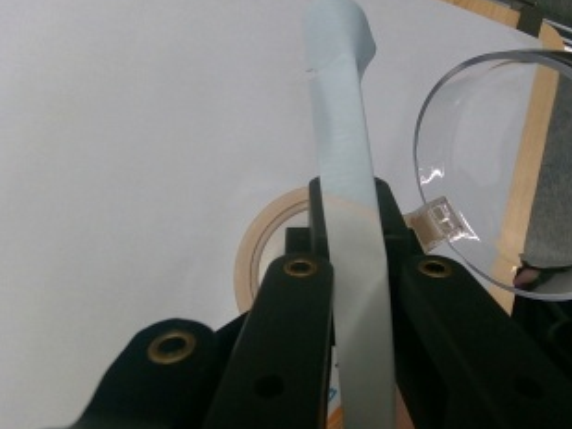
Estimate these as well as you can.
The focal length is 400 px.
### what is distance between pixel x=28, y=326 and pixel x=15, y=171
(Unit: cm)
9.9 centimetres

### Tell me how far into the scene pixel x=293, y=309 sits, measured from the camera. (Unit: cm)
6.7 centimetres

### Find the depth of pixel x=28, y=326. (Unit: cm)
24.7 centimetres

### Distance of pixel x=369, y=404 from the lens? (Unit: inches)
3.0 inches

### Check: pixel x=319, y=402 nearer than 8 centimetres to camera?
yes

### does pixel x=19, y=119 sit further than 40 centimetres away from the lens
no

